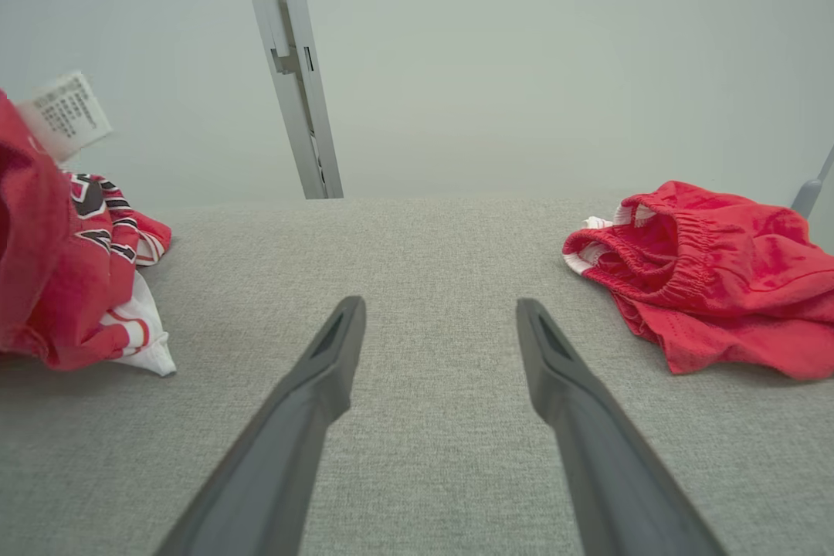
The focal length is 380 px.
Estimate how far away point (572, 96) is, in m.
0.655
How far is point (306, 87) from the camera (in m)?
0.648
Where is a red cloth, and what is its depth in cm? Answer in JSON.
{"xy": [733, 294], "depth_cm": 20.3}
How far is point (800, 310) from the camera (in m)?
0.211
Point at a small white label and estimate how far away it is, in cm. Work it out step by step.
Pixel: (61, 113)
Edge pixels: (34, 135), (95, 98)
Apparent size = √((95 - 34)² + (135 - 98)²) = 71 px
True size ≈ 2.8 cm
Distance from the camera = focal length · true size / apparent size = 380 · 2.8 / 71 = 15.0 cm
